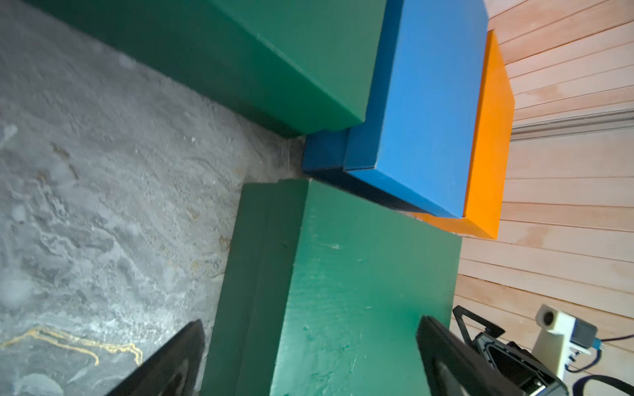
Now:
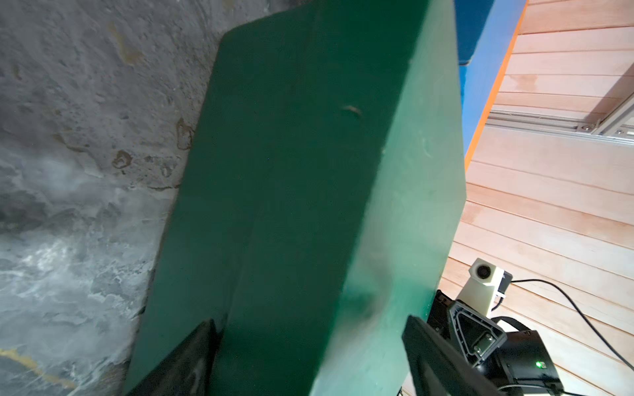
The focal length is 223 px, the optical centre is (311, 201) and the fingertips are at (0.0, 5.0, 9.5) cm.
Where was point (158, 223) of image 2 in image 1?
[215, 296]
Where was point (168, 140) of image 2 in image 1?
[215, 249]
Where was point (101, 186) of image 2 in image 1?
[186, 281]
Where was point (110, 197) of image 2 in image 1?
[190, 286]
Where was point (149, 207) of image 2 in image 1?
[208, 288]
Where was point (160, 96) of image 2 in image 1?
[210, 228]
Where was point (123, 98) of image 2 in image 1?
[193, 236]
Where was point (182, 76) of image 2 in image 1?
[220, 214]
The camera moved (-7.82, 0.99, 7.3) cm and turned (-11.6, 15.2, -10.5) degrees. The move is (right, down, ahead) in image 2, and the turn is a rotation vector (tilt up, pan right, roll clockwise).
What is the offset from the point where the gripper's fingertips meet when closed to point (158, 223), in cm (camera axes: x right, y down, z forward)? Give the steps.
Match in image 1: (215, 296)
Lens distortion: small
Without the rotation = (215, 296) rotated by (11.6, -15.2, 10.5) degrees = (128, 232)
Disparity in x = 128 - 158 = -30 px
Pixels from centre = 128 - 311 = -183 px
Depth = (focal length * move right - pixels from centre * move ahead) / disparity = (223 * (-7.82) - (-183) * 7.3) / (-30) = (-1743.86 - (-1335.9)) / (-30) = -407.96 / (-30) = 13.6 cm
Right of the camera = (x - centre x) * depth / focal length = (158 - 311) * 13.6 / 223 = -9.3 cm
Down from the camera = (y - centre y) * depth / focal length = (223 - 201) * 13.6 / 223 = 1.3 cm
From the fingertips = (right, down, depth) - fingertips = (-9.3, 1.3, 13.6) - (0.0, 5.0, 9.5) = (-9.3, -3.7, 4.1) cm
Would the fingertips close on that exact spot? no
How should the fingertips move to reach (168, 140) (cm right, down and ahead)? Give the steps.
Match in image 1: (215, 249)
Lens distortion: small, but non-square pixels can throw off triangulation
Depth ~ 12.4 cm
Right of the camera ~ -8.0 cm
Down from the camera ~ -3.2 cm
From the fingertips = (right, down, depth) - fingertips = (-8.0, -3.2, 12.4) - (0.0, 5.0, 9.5) = (-8.0, -8.2, 2.9) cm
Would the fingertips close on that exact spot? no
